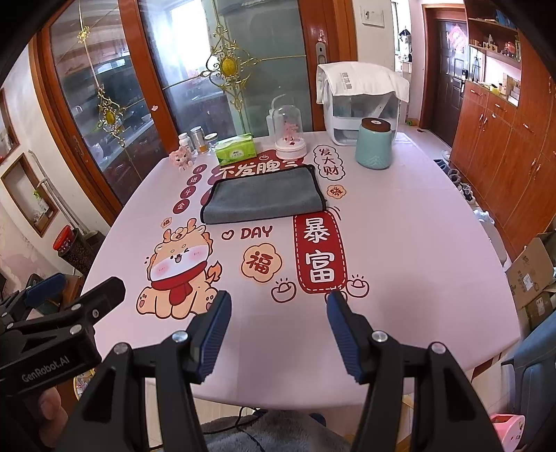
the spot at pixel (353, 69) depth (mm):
471
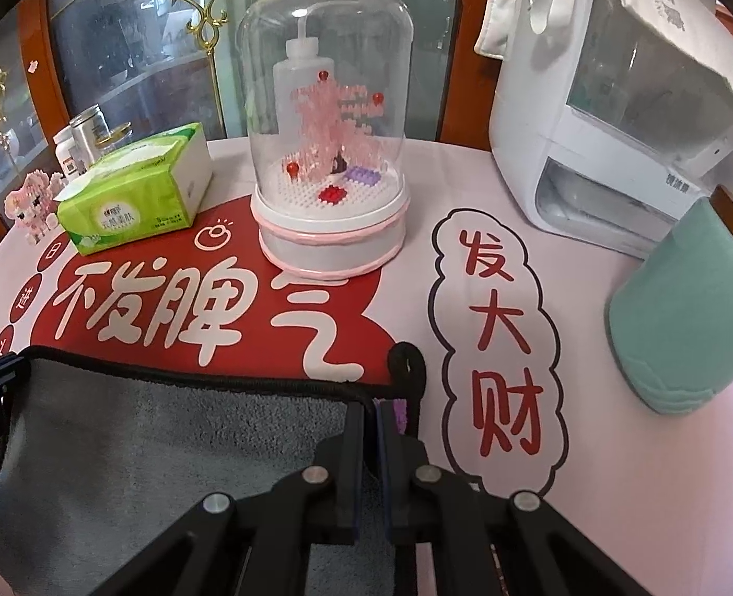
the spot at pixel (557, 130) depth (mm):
167
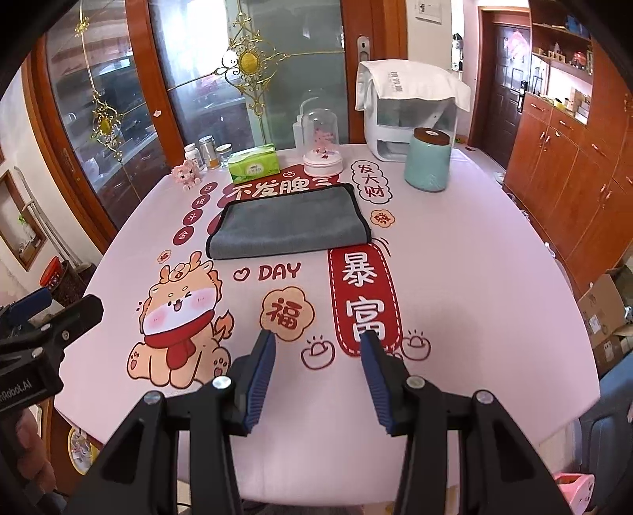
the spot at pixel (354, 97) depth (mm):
613
